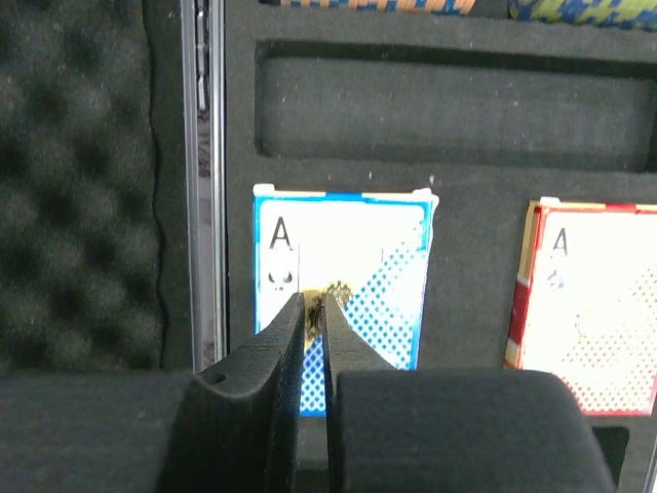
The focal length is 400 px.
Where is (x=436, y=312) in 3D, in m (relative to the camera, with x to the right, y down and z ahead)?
(0.043, 0.025, 0.165)

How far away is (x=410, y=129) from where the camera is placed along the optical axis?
0.559 feet

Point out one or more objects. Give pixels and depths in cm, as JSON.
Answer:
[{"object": "blue deck", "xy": [390, 258], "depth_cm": 15.0}, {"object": "red deck", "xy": [595, 309], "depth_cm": 16.1}]

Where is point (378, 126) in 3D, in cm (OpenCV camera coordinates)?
(2.0, -5.3, 16.9)

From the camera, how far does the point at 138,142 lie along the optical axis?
0.476ft

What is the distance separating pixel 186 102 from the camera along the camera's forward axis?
0.457ft

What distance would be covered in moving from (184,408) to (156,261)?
12.6 cm

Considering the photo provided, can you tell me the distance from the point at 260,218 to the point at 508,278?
0.102 meters

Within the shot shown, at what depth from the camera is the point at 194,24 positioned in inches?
5.38

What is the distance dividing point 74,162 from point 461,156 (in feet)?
0.485

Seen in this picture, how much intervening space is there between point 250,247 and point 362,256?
4.3cm

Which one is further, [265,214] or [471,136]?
[471,136]

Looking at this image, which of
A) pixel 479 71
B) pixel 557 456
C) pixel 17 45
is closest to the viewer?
pixel 557 456

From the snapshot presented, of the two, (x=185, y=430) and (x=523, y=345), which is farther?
(x=523, y=345)

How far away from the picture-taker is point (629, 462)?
0.619 feet

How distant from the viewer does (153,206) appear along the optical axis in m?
0.153

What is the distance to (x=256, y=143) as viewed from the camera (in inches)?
5.94

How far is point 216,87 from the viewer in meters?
0.142
